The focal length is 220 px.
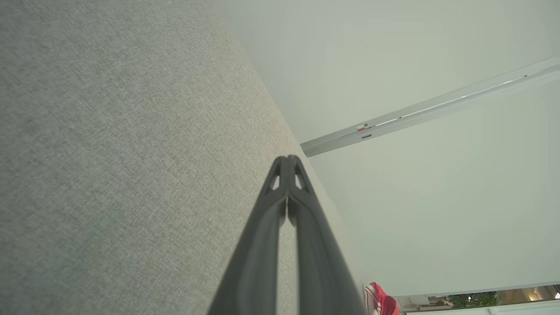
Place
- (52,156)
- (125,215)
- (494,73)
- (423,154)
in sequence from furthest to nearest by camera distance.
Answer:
(423,154), (494,73), (125,215), (52,156)

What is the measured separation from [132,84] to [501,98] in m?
0.89

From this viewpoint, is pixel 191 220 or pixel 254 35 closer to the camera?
pixel 191 220

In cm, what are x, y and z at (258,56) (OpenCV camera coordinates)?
(-6.8, -30.3, 68.2)

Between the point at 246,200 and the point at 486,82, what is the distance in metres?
0.76

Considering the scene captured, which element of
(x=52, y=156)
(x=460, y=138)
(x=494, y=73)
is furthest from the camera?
(x=460, y=138)

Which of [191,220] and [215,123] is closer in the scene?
[191,220]

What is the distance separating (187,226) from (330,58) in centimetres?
63.0

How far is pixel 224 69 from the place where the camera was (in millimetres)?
291

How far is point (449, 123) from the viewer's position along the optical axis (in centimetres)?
67.5

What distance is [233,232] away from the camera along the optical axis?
0.21m

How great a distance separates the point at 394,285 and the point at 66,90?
168.5 cm

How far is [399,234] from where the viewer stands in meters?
1.02

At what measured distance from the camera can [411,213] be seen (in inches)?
36.59

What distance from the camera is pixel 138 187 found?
0.15m

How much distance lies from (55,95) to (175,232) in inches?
4.71

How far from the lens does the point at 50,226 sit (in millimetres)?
107

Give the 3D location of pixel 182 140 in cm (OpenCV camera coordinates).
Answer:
(-8.8, -0.9, 19.2)

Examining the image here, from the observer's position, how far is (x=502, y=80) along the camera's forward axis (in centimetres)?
57.0

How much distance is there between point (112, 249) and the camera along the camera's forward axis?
0.417 ft

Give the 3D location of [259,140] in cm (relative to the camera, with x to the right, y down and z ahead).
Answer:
(-2.9, -1.5, 30.7)

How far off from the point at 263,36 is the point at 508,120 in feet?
2.62
